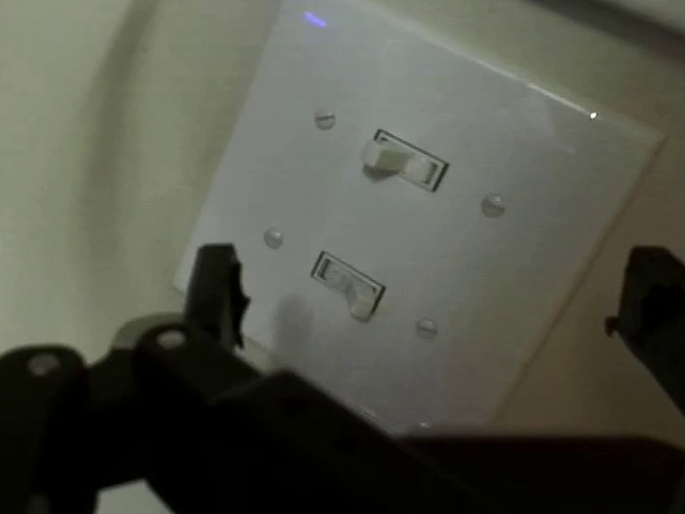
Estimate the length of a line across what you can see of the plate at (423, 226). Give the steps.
Real span ≈ 12.1 cm
Edge pixels: (228, 144), (566, 302)
Span in pixels = √((566 - 228)² + (302 - 144)²) = 373 px
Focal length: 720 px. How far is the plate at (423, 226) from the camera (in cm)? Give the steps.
Depth = focal length · real span / span in pixels = 720 · 12.1 / 373 = 23.4 cm
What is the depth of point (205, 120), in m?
0.25
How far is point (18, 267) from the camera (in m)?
0.30
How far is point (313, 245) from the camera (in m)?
0.24
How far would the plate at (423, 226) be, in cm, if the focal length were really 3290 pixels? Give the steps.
Depth = focal length · real span / span in pixels = 3290 · 12.1 / 373 = 106.7 cm
